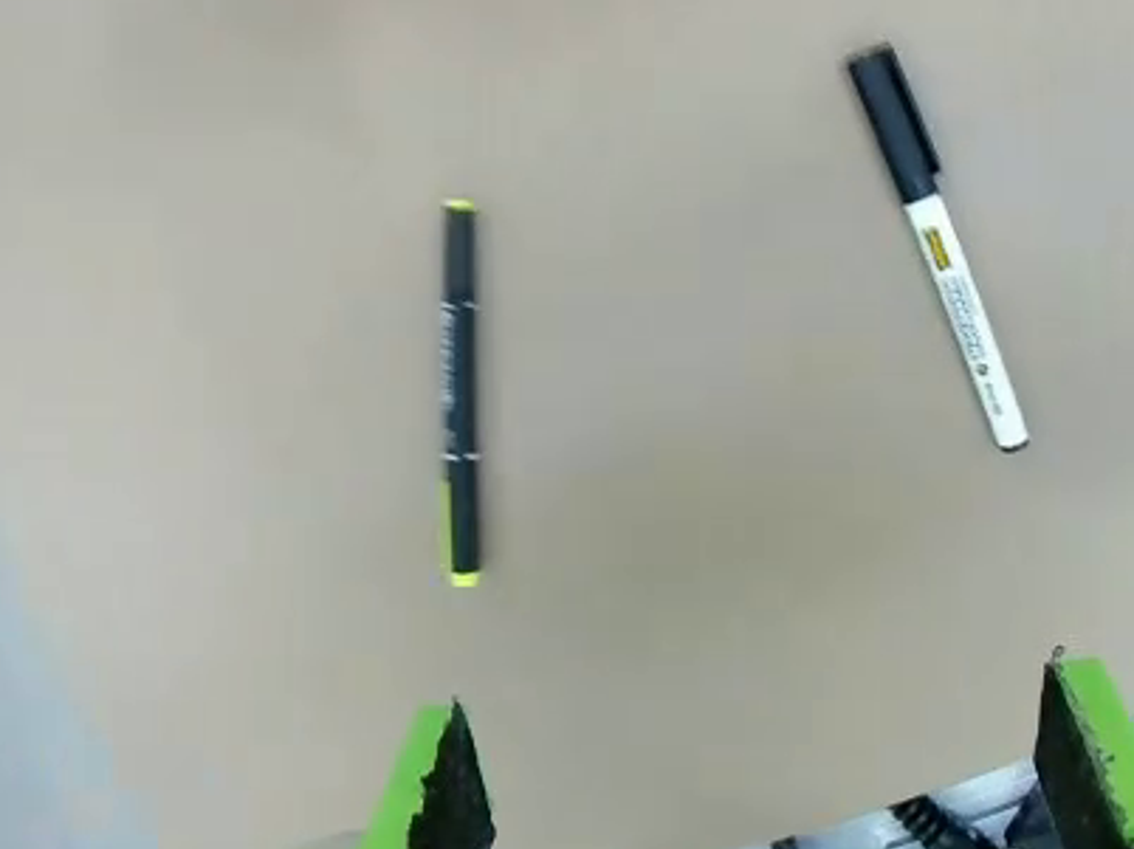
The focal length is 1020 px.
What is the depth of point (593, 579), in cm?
35.3
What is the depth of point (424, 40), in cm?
32.0
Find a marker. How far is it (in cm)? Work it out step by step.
Location: (889, 108)
Opposite edges: (867, 50), (1024, 444)
Size in the image = √((1024 − 867)² + (444 − 50)²) = 424 px
Physical size ≈ 13.7 cm
Distance from the camera = focal length × physical size / size in the image = 1020 × 13.7 / 424 = 33.0 cm
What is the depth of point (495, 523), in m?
0.352
